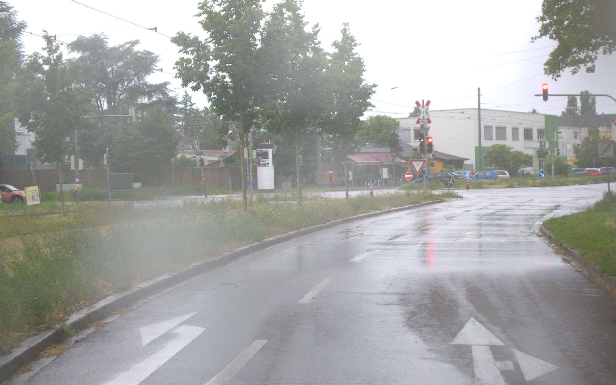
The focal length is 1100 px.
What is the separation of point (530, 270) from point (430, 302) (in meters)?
4.86

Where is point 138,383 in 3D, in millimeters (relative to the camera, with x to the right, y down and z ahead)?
(-1250, 1440, 8184)

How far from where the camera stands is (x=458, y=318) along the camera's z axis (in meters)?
12.1

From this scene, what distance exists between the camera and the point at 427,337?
1056 centimetres

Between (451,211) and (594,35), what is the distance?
14615 millimetres

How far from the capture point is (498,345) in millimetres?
10177

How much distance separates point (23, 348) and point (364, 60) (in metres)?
31.9

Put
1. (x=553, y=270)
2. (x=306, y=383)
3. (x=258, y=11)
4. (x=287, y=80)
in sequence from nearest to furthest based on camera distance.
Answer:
(x=306, y=383) → (x=553, y=270) → (x=258, y=11) → (x=287, y=80)

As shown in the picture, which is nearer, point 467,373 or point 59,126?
point 467,373

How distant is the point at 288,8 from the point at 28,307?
18256mm

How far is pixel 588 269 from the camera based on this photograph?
17.7 metres

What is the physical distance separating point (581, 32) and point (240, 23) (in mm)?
19699

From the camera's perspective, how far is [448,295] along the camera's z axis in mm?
14181

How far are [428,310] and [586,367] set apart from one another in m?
3.96

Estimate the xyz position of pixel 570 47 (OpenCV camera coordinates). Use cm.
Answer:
(1059, -562, 4400)

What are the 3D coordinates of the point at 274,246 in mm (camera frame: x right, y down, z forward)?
(-642, 1187, 22711)

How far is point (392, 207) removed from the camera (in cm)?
4260

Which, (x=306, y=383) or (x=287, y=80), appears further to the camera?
(x=287, y=80)

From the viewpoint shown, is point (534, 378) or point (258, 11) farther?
point (258, 11)

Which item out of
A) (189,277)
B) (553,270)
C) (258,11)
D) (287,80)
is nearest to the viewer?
(189,277)

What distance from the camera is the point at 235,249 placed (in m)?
20.4

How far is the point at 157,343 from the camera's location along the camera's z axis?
394 inches

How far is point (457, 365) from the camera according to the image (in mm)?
9046
